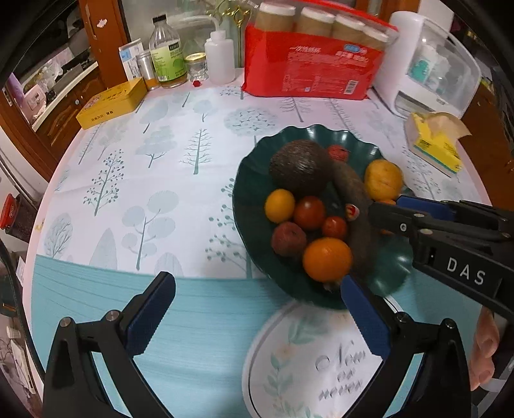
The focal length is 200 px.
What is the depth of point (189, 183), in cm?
23.8
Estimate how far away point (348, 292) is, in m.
0.097
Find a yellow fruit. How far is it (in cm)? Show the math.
Location: (279, 206)
Edges: (274, 222), (285, 189)
Size in pixels = sqrt((285 - 274)**2 + (222 - 189)**2) = 35 px
True size ~ 3.5 cm
Distance = focal length * true size / size in pixels = 200 * 3.5 / 35 = 20.0 cm
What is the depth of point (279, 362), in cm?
15.3
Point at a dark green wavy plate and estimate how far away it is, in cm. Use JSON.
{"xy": [254, 185], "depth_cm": 21.7}
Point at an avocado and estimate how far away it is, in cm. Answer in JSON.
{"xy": [300, 167], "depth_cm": 18.5}
